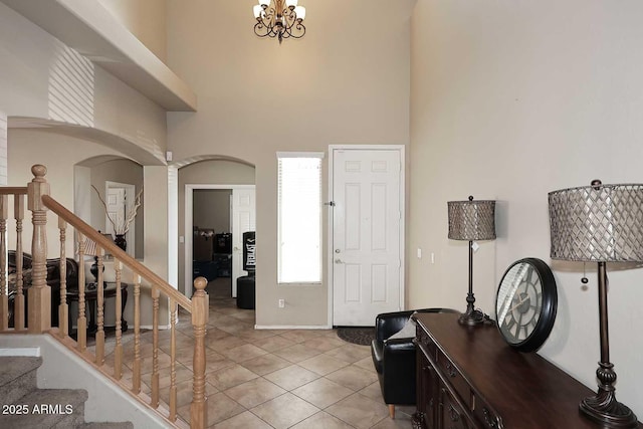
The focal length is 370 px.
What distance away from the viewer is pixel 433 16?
3814mm

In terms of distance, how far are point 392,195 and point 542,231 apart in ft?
10.2

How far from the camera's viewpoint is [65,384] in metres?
2.30

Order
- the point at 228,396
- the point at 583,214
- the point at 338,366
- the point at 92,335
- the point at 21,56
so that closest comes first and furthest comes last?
the point at 583,214 → the point at 21,56 → the point at 228,396 → the point at 338,366 → the point at 92,335

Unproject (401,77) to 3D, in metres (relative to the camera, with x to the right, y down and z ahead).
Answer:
(1.07, -1.84, 4.92)

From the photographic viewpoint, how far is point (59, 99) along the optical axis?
2.73 meters

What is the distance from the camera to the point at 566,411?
1269 mm

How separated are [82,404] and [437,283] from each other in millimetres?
3036

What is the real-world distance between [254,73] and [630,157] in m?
4.43

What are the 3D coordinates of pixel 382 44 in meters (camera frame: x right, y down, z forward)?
(0.82, -2.28, 4.92)

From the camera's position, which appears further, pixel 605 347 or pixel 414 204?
pixel 414 204

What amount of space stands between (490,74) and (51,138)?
5151 millimetres

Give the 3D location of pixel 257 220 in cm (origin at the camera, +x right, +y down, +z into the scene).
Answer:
(-86, 8, 494)

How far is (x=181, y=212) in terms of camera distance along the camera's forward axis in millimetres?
6246

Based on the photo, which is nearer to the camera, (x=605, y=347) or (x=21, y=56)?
(x=605, y=347)

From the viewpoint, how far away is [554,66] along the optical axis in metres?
1.80

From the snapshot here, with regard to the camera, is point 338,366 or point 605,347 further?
point 338,366

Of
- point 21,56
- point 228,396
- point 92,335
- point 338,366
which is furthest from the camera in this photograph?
point 92,335

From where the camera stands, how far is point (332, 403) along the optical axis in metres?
3.05

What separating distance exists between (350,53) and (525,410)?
4.64 metres

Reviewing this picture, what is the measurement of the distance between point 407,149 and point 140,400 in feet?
13.3

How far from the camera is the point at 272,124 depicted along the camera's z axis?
4926mm

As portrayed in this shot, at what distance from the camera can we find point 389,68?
4.92 meters
